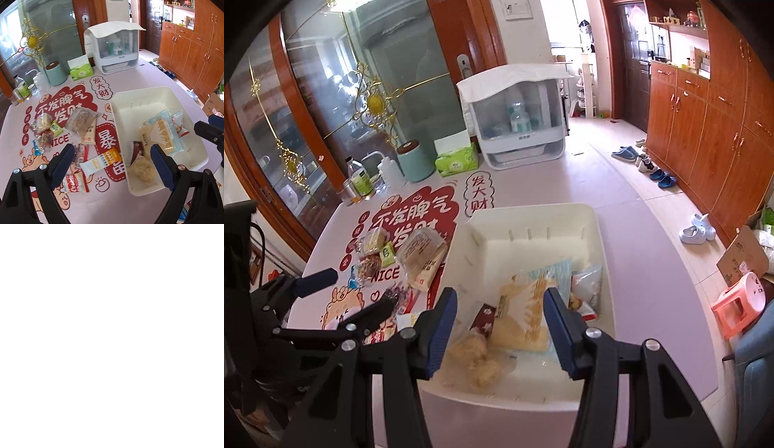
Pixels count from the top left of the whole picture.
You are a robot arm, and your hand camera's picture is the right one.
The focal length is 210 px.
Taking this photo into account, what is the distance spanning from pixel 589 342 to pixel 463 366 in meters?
0.252

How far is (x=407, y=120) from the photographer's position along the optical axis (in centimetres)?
62.5

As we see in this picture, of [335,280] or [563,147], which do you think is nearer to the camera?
[335,280]

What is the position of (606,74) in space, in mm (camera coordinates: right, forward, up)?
(1508, 2005, 2285)

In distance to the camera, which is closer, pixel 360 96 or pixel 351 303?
pixel 351 303

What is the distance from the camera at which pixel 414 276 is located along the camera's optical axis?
0.404 m

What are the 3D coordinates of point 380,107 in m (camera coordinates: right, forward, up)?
(-0.428, 0.560, 0.463)

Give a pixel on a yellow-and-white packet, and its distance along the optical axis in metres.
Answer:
(523, 317), 0.274 metres

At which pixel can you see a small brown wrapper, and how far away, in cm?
[485,317], 31.9 cm

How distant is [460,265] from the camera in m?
0.358

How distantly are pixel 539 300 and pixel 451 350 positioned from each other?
0.498ft

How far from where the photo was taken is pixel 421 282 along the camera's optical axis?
39.5 cm

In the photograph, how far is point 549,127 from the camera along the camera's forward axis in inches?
20.27

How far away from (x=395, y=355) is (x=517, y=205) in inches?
18.11

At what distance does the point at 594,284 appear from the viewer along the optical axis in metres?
0.272

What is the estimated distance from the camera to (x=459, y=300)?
34.0cm

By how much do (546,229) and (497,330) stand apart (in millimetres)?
212

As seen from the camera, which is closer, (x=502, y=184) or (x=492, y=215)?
(x=492, y=215)

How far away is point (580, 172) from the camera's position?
535 mm
